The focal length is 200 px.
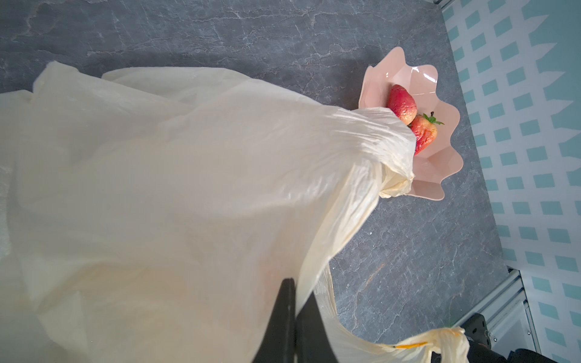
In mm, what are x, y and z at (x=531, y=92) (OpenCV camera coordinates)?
(571, -188, 482)

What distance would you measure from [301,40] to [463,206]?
509 millimetres

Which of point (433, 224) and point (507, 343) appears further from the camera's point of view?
point (507, 343)

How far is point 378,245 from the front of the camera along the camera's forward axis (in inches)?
14.33

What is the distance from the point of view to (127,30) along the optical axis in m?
0.251

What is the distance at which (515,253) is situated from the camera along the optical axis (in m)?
0.543

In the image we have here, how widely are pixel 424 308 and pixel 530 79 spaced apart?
0.559m

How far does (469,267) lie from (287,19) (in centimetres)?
62.3

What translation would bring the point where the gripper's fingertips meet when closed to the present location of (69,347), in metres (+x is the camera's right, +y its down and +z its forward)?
(-0.202, 0.094, 0.088)

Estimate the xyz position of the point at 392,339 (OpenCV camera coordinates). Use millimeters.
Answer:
(173, 260, 347)

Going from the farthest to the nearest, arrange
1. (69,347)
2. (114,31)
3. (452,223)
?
1. (452,223)
2. (114,31)
3. (69,347)

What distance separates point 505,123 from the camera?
0.530 meters

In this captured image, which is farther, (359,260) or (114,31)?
(359,260)

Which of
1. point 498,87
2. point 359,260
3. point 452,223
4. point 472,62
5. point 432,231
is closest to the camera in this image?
point 359,260

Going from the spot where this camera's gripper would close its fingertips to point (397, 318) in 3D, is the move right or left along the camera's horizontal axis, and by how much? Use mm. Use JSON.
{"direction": "right", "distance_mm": 185}

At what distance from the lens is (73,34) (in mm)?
229

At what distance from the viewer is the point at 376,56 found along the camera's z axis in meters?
0.433

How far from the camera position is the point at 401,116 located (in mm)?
371

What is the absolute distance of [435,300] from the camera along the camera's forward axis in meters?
0.403

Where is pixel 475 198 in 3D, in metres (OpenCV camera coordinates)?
(0.466, 0.051, 0.515)

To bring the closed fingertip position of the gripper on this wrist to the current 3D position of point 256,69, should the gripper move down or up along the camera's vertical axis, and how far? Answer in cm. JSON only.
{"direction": "up", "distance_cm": 20.8}

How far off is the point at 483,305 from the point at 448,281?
133 mm

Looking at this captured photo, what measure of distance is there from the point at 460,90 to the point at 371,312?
588mm

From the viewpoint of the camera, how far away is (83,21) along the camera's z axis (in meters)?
0.234

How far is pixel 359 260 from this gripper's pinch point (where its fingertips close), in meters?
0.285

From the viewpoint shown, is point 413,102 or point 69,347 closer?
point 69,347

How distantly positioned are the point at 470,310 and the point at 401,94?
459 millimetres
